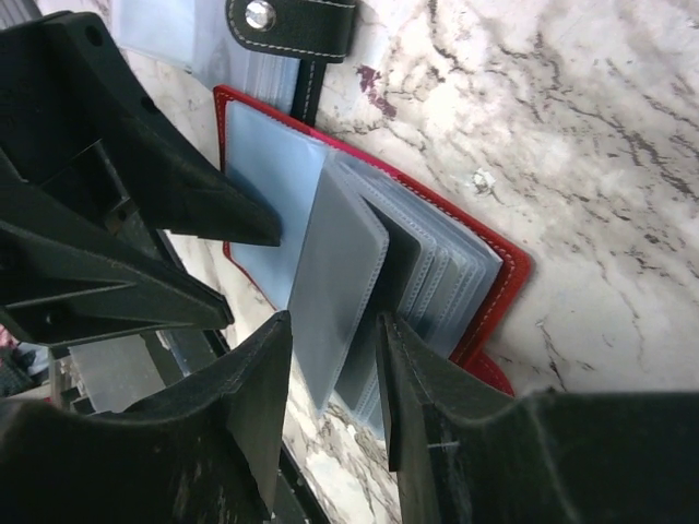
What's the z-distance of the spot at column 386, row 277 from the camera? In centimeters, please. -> Maybe 14.6 centimeters.
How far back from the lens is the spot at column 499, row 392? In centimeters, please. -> Maybe 7.9 centimeters.
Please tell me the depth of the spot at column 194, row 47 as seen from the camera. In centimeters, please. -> Maybe 21.5 centimeters.
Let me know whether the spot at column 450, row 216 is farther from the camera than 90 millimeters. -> yes
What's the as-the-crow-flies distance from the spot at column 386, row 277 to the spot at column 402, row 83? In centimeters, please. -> Around 6.9 centimeters, point to point.
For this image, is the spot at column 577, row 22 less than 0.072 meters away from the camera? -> no
